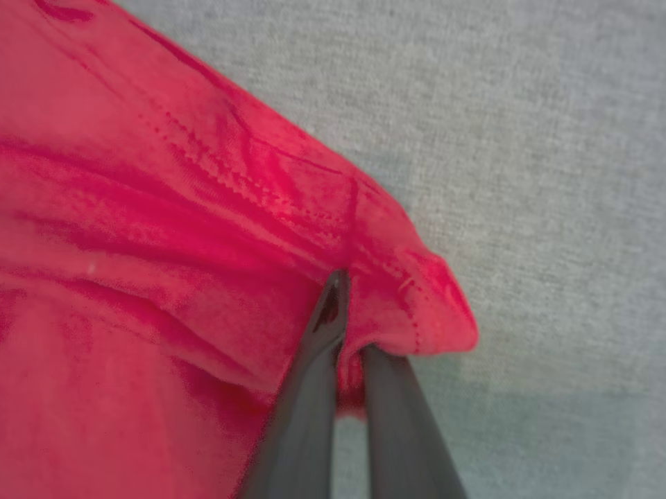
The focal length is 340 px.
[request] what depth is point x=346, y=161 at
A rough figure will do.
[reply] ~4 in
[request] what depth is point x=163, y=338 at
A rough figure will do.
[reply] ~4 in
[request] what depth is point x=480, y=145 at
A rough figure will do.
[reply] ~4 in
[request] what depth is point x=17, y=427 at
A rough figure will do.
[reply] ~4 in
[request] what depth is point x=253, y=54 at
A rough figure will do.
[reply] ~4 in
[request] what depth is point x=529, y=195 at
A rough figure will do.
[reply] ~4 in
